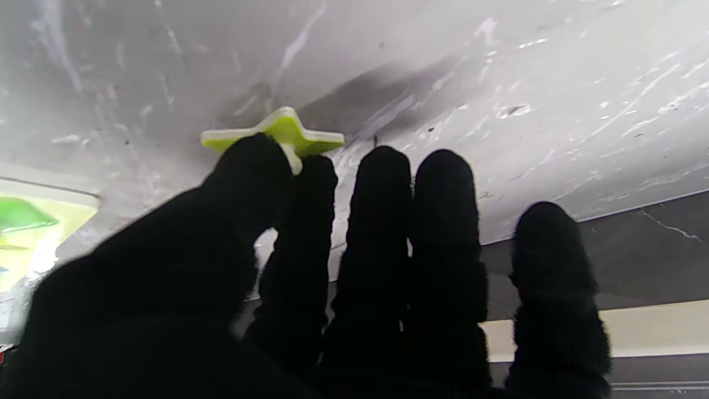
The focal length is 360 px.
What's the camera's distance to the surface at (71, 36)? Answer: That's 0.079 meters.
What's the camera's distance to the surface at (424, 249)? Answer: That's 0.105 meters.
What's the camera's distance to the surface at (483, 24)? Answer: That's 0.097 meters.
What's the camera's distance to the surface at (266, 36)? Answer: That's 0.089 meters.
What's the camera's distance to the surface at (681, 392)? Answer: That's 0.292 meters.
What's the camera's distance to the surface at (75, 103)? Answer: That's 0.100 meters.
